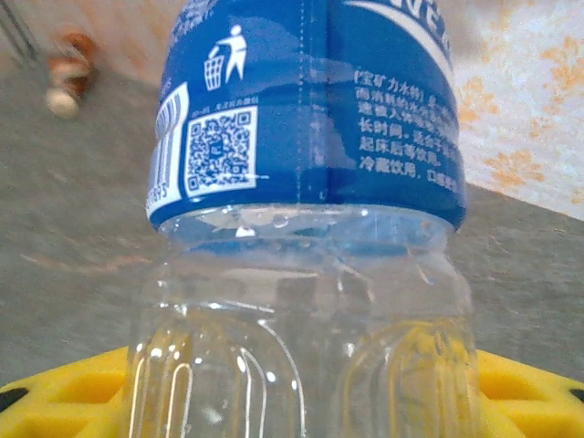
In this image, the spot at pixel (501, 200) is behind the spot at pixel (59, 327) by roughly 0.086 m.
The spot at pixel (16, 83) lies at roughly 0.582 m from the camera.
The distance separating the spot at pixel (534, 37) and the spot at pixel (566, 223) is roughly 0.206 m.
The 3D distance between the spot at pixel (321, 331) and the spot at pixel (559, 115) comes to 0.391 m.
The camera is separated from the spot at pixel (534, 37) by 0.301 m.
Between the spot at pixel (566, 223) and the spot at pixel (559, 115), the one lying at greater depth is the spot at pixel (566, 223).
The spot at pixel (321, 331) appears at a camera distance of 0.050 m.
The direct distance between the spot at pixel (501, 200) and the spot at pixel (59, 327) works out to 0.479 m.
